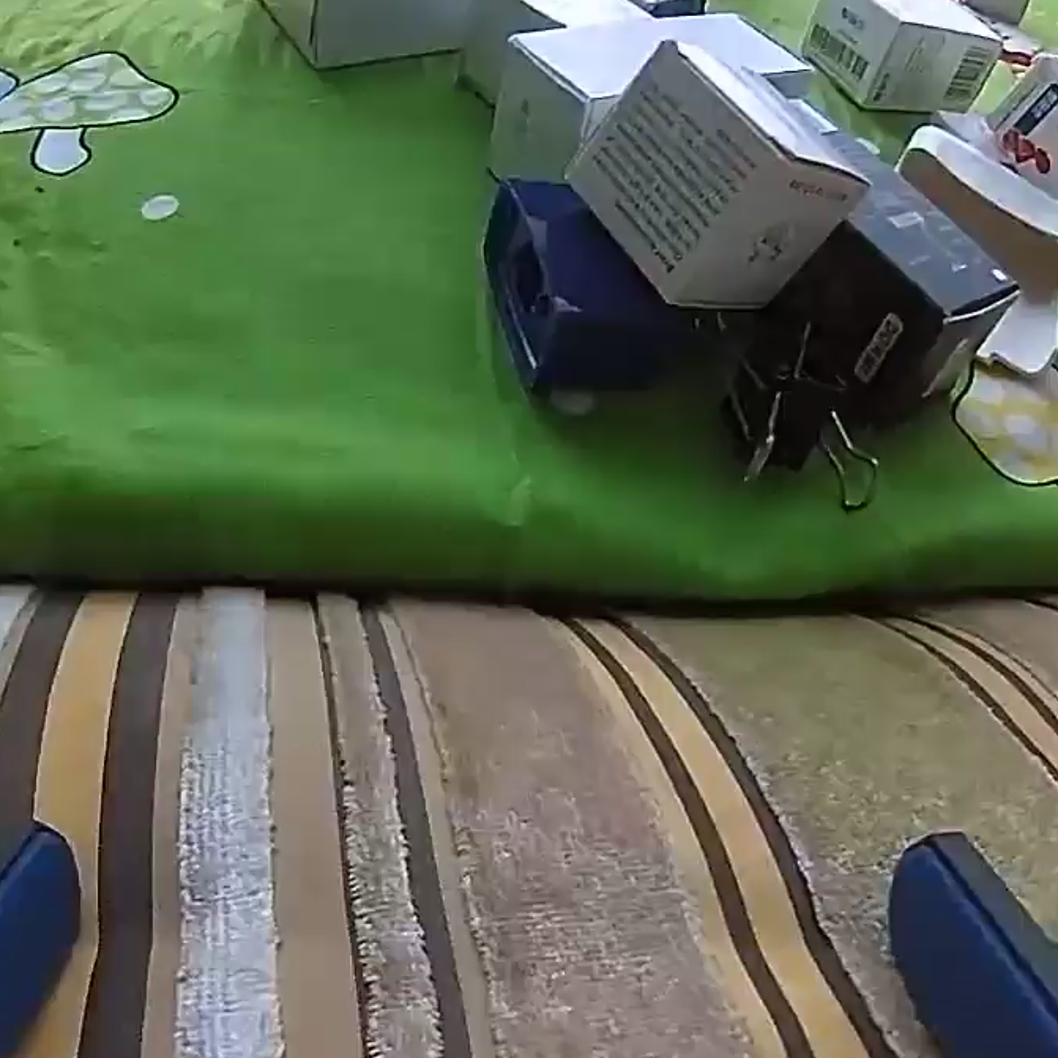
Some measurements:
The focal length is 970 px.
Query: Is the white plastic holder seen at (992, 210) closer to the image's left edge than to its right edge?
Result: no
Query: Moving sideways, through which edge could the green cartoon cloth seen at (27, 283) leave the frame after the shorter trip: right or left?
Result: left
